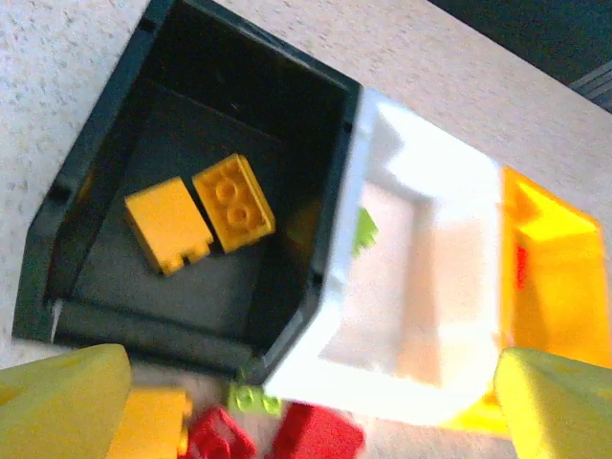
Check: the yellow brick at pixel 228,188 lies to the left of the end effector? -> Yes
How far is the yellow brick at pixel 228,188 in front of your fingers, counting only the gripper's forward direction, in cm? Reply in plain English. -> The yellow brick at pixel 228,188 is 14.4 cm ahead.
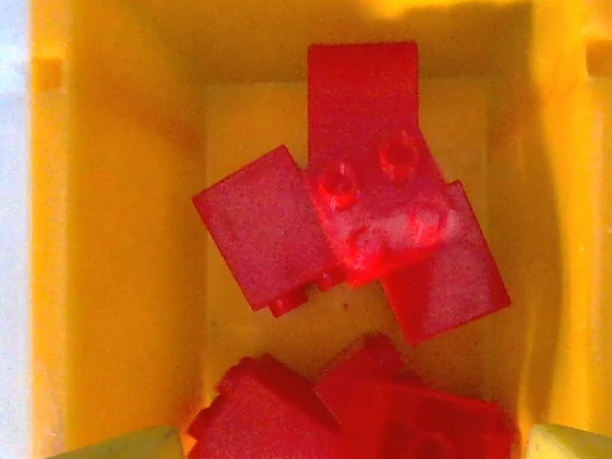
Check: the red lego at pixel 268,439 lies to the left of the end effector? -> Yes
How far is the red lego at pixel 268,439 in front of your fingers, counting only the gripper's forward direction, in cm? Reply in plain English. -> The red lego at pixel 268,439 is 3.9 cm ahead.
